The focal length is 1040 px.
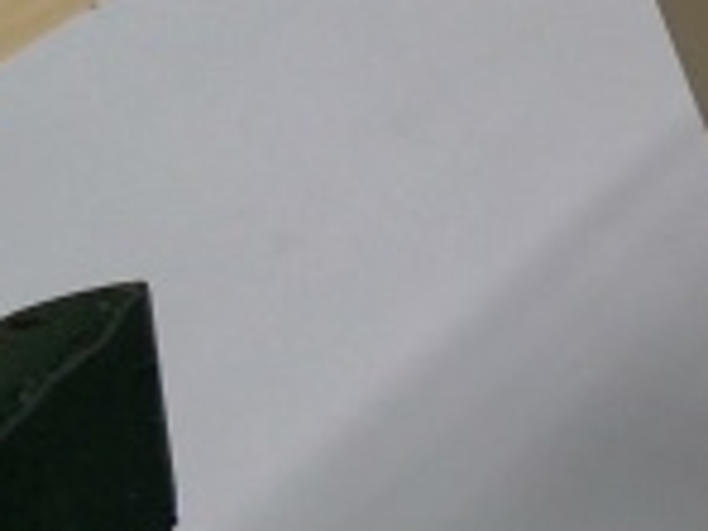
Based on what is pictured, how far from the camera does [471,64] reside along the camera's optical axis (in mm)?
348

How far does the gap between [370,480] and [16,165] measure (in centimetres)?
17.0

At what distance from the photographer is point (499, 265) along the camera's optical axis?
294mm

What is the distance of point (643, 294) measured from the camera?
0.278 meters

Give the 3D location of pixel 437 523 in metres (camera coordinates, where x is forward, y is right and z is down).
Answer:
(0.251, 0.021, 0.063)

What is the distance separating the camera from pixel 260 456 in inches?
10.78

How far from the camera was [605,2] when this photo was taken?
35.4 cm

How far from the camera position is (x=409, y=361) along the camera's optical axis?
282mm

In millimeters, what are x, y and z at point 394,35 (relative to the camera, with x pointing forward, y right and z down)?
(365, 16, -78)

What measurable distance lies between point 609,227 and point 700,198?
2.9cm

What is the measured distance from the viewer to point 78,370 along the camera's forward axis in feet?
0.279

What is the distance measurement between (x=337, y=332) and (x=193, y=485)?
5.5 centimetres

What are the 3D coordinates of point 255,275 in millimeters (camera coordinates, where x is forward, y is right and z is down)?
(312, -26, 3)

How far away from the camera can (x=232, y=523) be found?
0.264 metres

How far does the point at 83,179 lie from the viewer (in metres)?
0.350

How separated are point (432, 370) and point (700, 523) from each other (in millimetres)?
82
